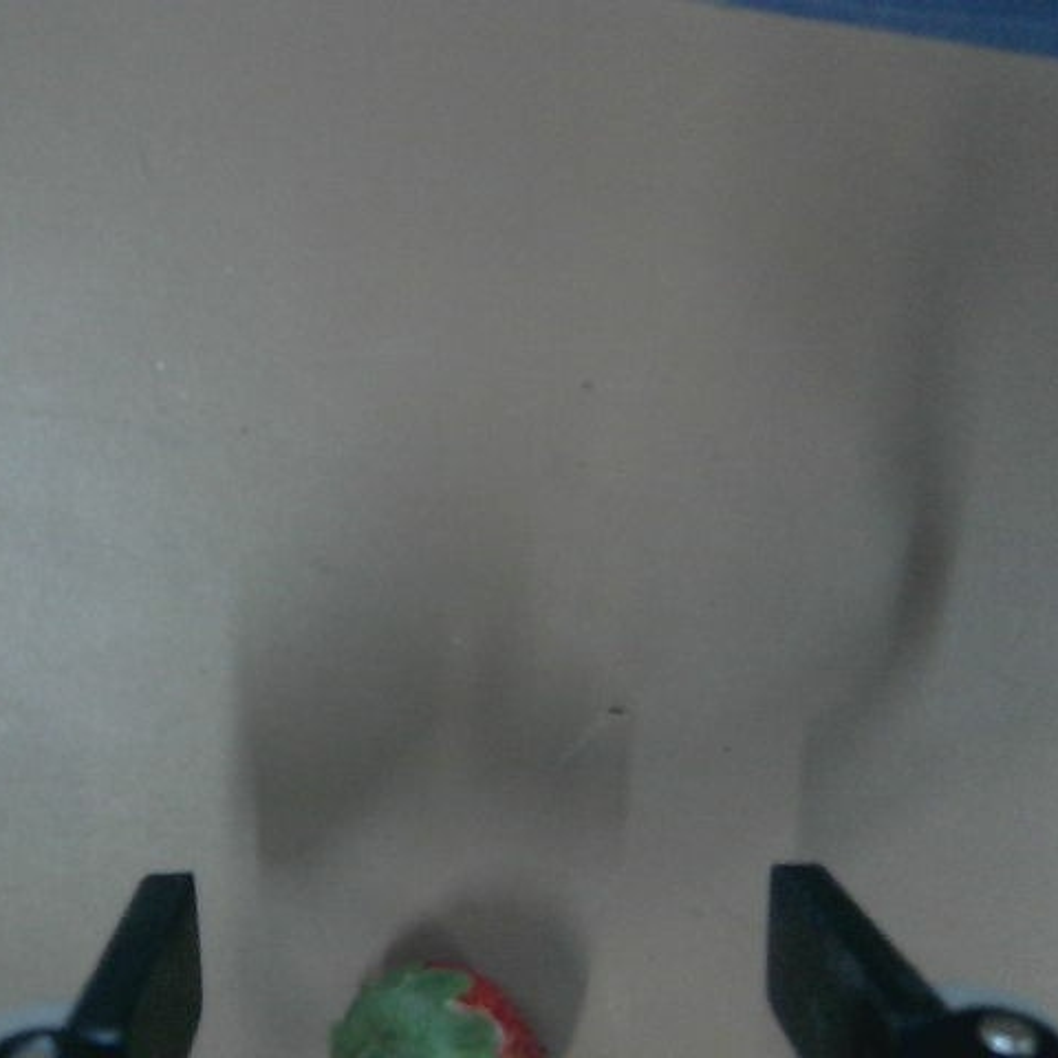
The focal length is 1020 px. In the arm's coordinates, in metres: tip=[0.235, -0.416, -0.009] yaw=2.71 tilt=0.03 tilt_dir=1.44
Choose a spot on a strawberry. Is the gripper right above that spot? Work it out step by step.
Strawberry: pixel (424, 1012)
Where the gripper would land: (477, 900)
Offset right in the image ≈ -0.009 m
Offset up in the image ≈ -0.010 m
Image right, in the arm's axes = (cos(yaw), sin(yaw)) = (cos(2.71), sin(2.71)) = (-0.908, 0.418)
Image up, in the arm's axes = (-sin(yaw), cos(yaw)) = (-0.418, -0.908)
Move = offset right × image right + offset up × image up = -0.009 × (-0.908, 0.418) + (-0.010) × (-0.418, -0.908) = (0.012, 0.005) m
Goal = tip + move = (0.235, -0.416) + (0.012, 0.005) = (0.247, -0.411) m
Length of the move = √(0.012² + 0.005²) = 0.013 m
Lined up (within 0.02 m)? 0.013 < 0.02, so yes
